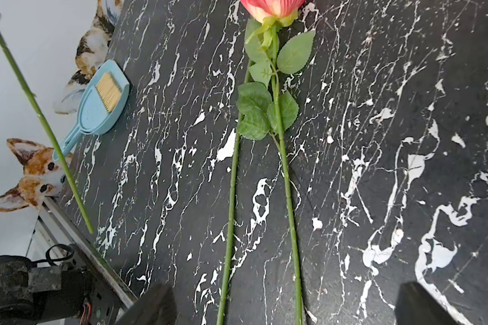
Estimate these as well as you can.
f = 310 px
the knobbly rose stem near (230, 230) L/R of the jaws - left
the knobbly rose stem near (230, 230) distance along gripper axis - 19.2 cm
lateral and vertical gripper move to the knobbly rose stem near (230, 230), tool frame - left 6.4 cm; down 16.4 cm
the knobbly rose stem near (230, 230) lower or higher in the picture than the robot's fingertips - higher
